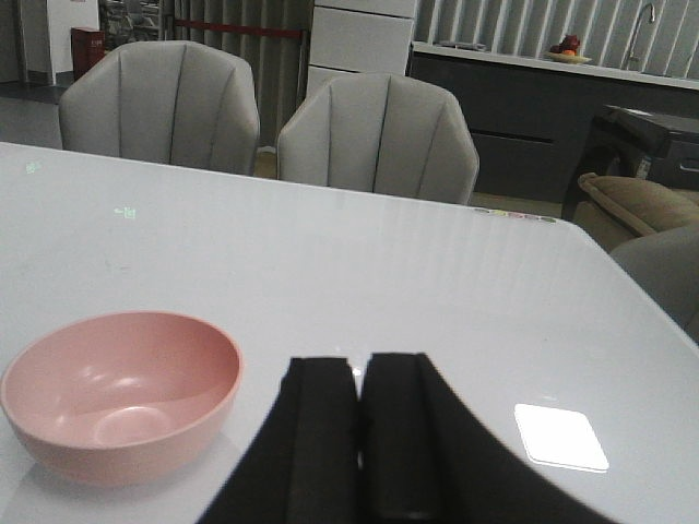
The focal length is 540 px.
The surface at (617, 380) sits 0.50 m from the camera.
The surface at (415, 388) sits 0.11 m from the camera.
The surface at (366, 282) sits 0.61 m from the camera.
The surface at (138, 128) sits 1.38 m from the camera.
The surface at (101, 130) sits 1.34 m from the camera.
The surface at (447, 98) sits 1.33 m from the camera.
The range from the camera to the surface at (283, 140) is 1.26 m.
